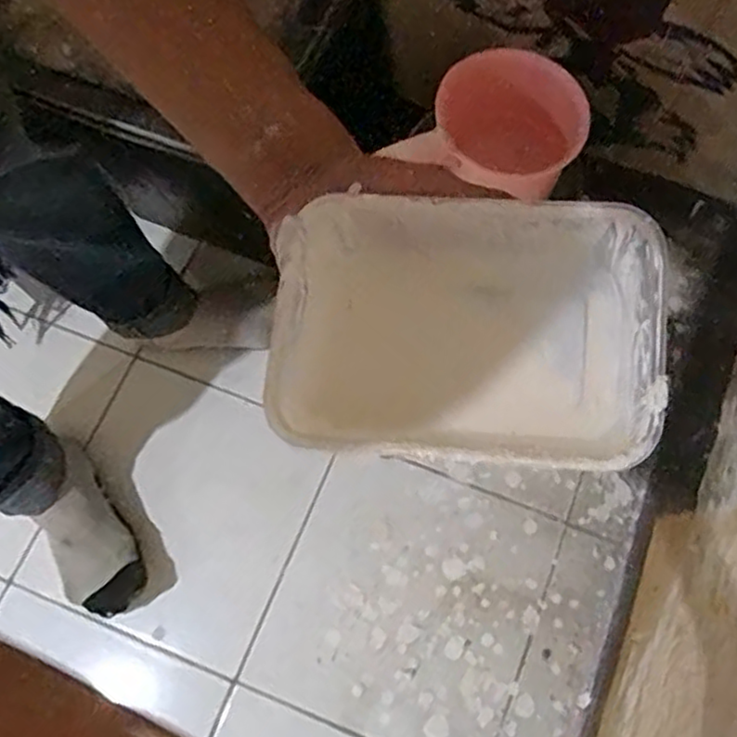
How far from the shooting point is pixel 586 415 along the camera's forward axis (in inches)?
12.52

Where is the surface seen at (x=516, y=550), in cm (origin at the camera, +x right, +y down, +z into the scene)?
(18.1, 21.8, 81.2)

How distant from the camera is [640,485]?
0.80 m

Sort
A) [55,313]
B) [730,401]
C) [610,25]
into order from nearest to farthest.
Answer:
[730,401] < [610,25] < [55,313]

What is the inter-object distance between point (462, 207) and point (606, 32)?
1.520 ft

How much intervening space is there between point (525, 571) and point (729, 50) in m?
0.60

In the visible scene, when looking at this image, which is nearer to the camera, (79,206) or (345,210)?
(345,210)

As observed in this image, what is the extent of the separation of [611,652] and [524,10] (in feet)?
2.31

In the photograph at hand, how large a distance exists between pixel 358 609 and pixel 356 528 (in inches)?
3.58

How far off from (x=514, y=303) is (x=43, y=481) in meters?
0.66

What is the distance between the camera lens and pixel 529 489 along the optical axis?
828mm

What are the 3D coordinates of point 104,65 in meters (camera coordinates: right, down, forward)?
(-0.220, -0.260, 0.611)

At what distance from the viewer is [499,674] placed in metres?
0.78

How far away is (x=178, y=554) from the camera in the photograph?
2.838ft

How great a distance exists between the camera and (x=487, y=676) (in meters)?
0.78

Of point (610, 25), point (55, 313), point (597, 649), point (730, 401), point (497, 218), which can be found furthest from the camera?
point (55, 313)

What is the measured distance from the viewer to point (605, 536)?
31.33 inches

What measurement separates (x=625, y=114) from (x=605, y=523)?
482 millimetres

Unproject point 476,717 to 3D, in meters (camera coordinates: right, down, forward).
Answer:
(0.124, 0.383, 0.765)

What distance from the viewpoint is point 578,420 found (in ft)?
1.05

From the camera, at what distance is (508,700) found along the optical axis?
2.548ft

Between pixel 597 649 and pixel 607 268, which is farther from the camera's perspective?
pixel 597 649

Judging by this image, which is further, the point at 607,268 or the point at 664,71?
the point at 664,71
